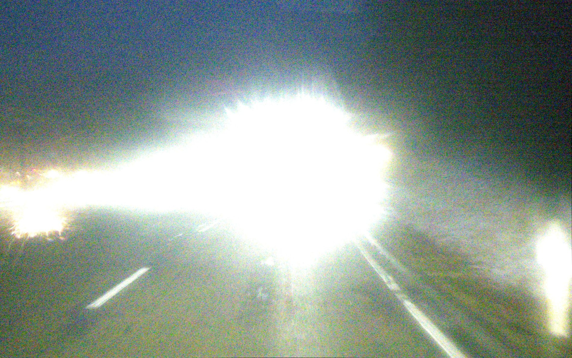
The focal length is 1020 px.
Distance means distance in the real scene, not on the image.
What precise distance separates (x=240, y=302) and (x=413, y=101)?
51.8 meters

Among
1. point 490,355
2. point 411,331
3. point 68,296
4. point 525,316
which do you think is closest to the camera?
point 490,355

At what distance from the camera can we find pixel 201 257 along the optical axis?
55.4 feet

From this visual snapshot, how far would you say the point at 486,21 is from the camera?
30.4 metres

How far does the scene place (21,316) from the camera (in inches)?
389

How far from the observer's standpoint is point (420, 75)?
61.5m

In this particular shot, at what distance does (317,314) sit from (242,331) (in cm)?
125

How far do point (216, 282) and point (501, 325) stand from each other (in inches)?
191

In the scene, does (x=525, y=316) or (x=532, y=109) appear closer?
(x=525, y=316)

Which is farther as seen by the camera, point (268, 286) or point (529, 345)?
point (268, 286)

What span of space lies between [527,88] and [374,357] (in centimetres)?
2072

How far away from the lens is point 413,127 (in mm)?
61870

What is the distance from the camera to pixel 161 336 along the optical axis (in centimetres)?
919

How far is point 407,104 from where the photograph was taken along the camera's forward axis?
6190cm

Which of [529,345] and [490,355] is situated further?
[490,355]

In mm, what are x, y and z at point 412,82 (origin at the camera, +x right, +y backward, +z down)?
(7787, -61756, -5596)

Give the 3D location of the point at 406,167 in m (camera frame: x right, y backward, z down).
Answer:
(7.44, -62.00, -0.49)

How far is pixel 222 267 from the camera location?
14.8 meters

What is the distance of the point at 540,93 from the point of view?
81.6ft

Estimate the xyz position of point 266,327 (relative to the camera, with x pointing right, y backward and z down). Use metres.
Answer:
(-0.17, -9.45, 1.40)

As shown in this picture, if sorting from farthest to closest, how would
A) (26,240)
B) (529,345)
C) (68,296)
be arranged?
(26,240), (68,296), (529,345)

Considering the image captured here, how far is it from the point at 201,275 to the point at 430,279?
10.2ft

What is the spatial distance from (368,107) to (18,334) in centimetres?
5382
